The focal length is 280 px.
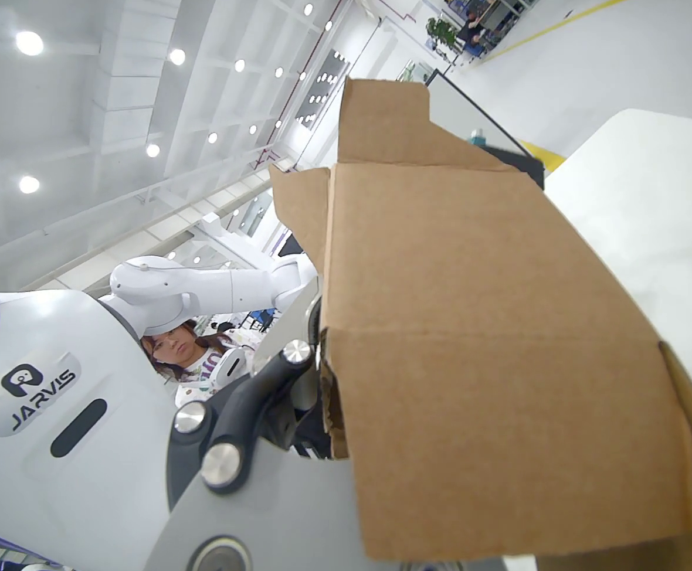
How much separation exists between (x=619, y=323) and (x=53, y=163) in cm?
521.8

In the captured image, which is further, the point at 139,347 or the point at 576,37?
the point at 576,37

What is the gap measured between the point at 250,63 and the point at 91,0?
2.457 m

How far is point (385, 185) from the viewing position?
0.108m

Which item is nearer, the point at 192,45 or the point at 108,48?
the point at 108,48

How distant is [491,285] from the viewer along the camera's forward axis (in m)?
0.074

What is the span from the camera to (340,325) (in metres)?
0.065

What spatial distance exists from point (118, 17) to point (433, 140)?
4.994 m

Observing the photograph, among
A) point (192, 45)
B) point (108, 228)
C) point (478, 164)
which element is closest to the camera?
point (478, 164)

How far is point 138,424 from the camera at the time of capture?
35.7 cm

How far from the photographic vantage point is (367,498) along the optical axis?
0.052 metres

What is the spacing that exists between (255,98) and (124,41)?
8.099ft

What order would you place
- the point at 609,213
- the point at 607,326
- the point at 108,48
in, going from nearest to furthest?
the point at 607,326, the point at 609,213, the point at 108,48

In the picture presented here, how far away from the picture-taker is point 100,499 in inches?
11.91

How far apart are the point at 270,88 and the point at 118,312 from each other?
6494 mm

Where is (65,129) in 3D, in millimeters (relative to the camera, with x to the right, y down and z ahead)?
(-3675, -2027, 3264)

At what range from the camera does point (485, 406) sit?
54 millimetres

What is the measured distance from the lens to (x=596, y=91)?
124.3cm

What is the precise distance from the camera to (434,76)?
127.6 centimetres

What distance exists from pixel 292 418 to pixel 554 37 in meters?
3.274

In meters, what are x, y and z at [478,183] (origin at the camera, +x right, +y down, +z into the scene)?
(0.053, -0.042, 0.109)

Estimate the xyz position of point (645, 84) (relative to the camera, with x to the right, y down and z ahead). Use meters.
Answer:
(1.246, -0.827, 0.975)
